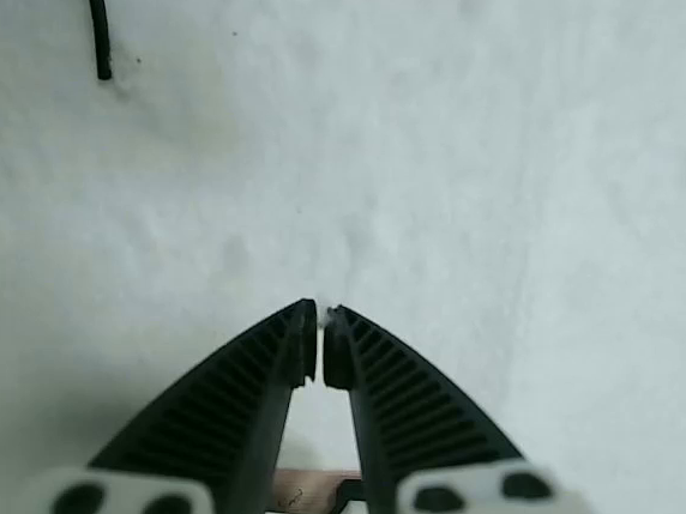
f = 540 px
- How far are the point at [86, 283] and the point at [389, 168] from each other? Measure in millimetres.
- ~115 millimetres
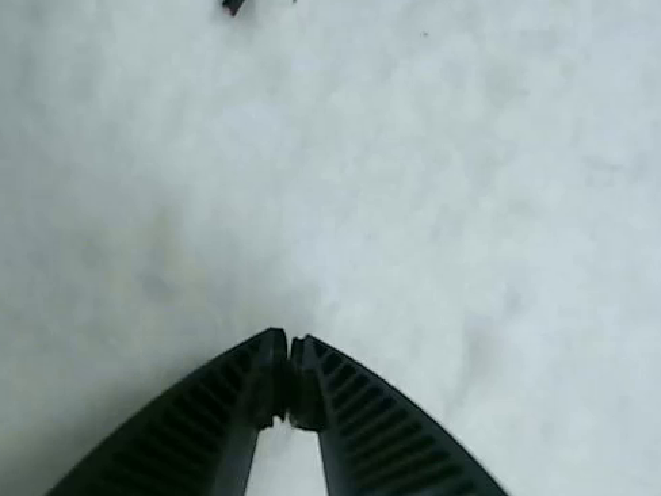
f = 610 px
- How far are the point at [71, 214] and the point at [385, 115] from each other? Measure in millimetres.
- ~73 millimetres
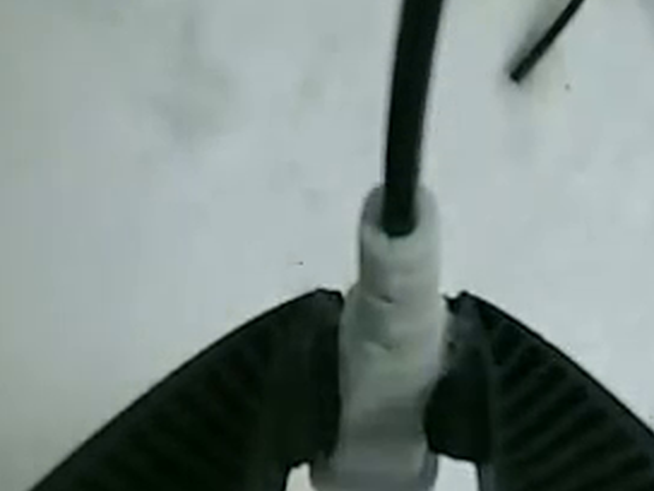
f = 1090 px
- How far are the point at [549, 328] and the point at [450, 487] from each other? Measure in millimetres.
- ~45 millimetres
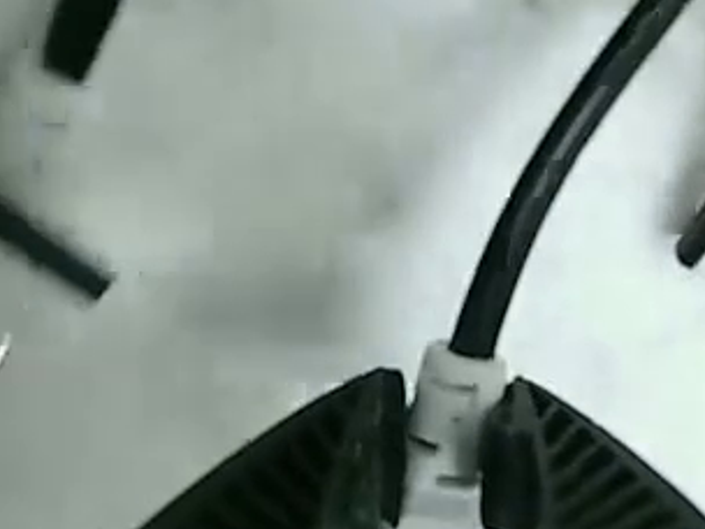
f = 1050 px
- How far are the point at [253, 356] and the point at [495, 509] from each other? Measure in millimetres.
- ~48 millimetres
